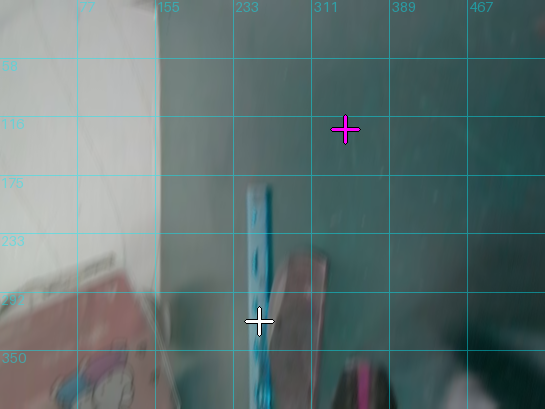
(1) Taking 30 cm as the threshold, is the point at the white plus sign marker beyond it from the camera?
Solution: no
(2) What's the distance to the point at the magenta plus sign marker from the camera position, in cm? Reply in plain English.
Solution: The point at the magenta plus sign marker lies at roughly 14.3 cm from the camera.
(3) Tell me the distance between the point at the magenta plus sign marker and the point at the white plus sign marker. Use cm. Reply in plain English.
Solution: The direct distance between the point at the magenta plus sign marker and the point at the white plus sign marker works out to 13.5 cm.
